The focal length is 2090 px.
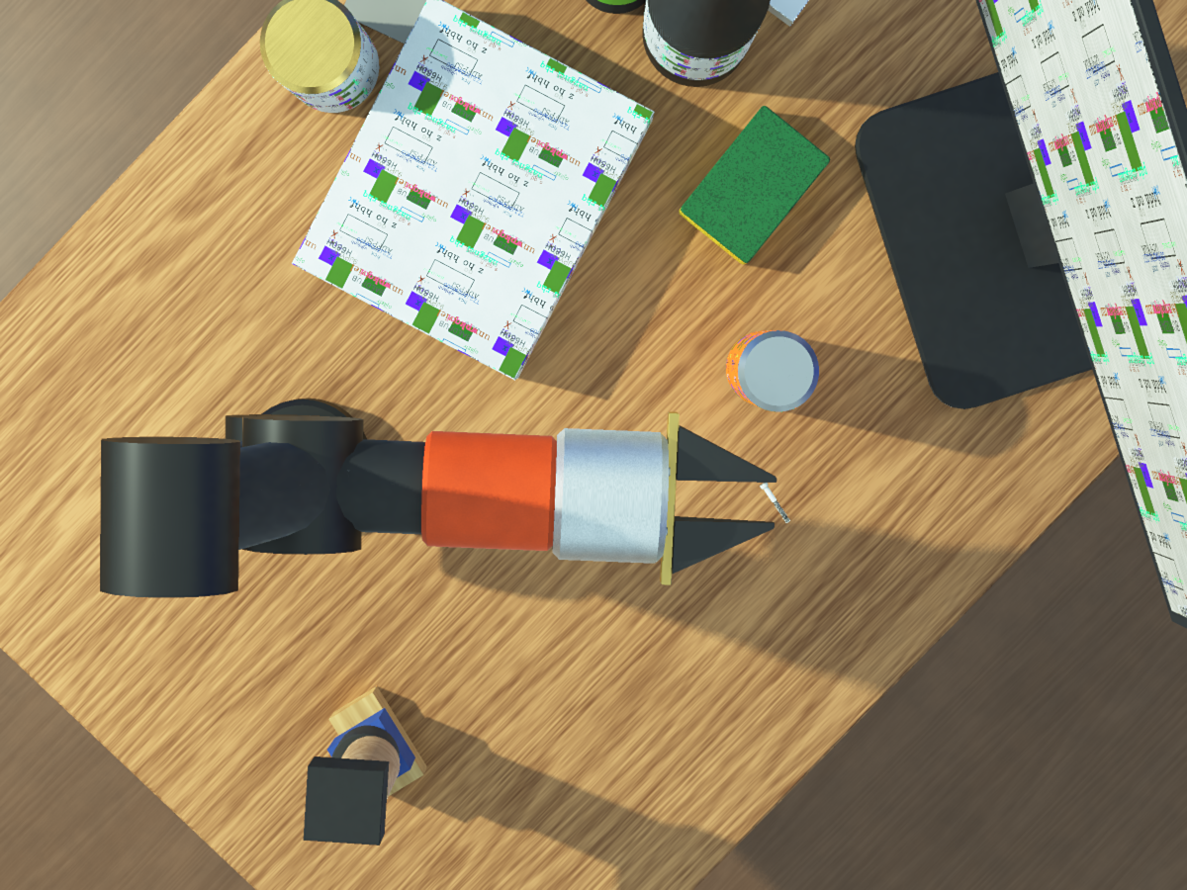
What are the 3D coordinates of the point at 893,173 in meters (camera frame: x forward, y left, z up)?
(1.475, -0.211, 0.191)

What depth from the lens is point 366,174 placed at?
1.424m

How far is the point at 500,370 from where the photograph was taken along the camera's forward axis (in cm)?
143.0

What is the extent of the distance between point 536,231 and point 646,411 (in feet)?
0.522

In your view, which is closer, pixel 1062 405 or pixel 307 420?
pixel 307 420

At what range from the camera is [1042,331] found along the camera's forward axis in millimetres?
1480

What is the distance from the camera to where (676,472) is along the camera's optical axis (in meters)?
1.192

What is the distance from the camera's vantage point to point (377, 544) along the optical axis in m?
1.499

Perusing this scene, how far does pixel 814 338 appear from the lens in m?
1.491

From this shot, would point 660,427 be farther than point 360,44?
Yes

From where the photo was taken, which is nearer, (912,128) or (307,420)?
(307,420)

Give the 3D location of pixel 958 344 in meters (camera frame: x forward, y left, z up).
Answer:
(1.481, -0.258, 0.071)

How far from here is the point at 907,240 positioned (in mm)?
1477

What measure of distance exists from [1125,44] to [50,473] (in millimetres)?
826

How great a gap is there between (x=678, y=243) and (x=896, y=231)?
15.4 cm

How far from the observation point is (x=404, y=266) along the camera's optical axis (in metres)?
1.427

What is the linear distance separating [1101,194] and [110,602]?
29.70 inches
